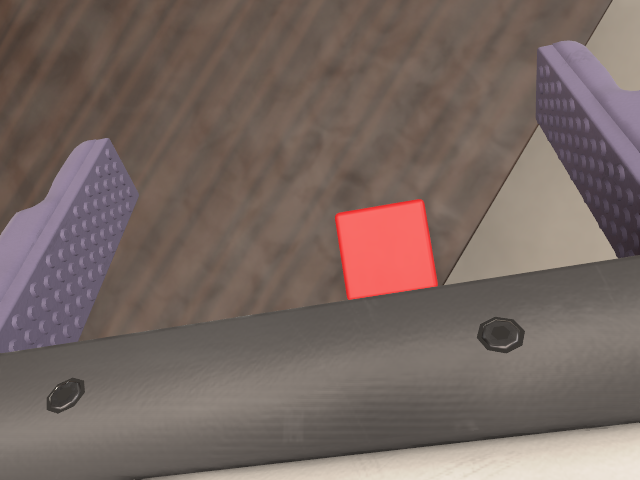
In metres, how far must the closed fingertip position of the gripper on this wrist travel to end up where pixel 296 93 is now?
0.321

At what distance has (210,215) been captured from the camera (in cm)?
46.3

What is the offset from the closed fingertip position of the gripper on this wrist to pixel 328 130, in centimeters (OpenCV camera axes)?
(0.7, -5.8, 30.1)

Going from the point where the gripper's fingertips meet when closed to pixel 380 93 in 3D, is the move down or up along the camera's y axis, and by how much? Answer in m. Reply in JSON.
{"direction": "up", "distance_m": 0.086}

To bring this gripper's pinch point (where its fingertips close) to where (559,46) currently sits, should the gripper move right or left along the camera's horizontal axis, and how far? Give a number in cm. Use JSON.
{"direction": "right", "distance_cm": 5.6}

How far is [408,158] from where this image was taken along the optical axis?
0.439 meters

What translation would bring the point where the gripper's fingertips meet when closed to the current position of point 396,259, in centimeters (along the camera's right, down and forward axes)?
(5.8, 4.5, 27.9)

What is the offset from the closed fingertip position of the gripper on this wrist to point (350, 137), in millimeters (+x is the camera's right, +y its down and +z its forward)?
(24, -52, 298)

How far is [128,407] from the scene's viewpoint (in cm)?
6.3

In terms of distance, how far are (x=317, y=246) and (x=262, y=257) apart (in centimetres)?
4.6

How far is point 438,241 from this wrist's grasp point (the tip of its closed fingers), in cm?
29.8

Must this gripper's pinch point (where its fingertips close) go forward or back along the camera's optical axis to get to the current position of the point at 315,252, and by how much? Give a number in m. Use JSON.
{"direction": "forward", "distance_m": 0.297}

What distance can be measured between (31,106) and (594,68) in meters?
0.496

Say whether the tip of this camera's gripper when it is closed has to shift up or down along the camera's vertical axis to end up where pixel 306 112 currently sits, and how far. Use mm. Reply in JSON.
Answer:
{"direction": "up", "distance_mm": 73}

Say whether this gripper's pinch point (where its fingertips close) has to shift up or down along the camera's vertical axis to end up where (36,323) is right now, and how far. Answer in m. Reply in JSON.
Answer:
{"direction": "down", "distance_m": 0.046}

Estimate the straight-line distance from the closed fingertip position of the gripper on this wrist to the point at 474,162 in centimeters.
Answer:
30.6

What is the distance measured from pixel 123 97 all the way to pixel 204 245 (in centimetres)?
14.7

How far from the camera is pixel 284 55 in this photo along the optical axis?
0.461m

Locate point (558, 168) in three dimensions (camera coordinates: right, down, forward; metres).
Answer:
(0.493, -0.148, 1.166)

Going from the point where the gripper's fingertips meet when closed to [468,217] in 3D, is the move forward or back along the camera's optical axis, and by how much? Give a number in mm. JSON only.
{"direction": "forward", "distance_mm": 280}
